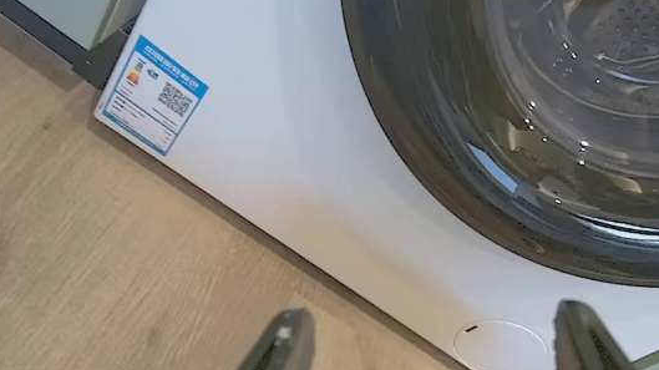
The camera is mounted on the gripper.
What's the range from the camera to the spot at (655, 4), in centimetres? It's about 42.6 centimetres away.
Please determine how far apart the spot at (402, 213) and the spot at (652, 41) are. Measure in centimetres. Roughly 27.1 centimetres.
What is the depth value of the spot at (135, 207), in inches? Maybe 25.8 inches.
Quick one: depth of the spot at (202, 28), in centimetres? Approximately 54.4 centimetres.
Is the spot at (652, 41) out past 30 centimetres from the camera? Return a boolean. True
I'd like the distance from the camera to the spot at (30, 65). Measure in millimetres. Its depth is about 691 millimetres.
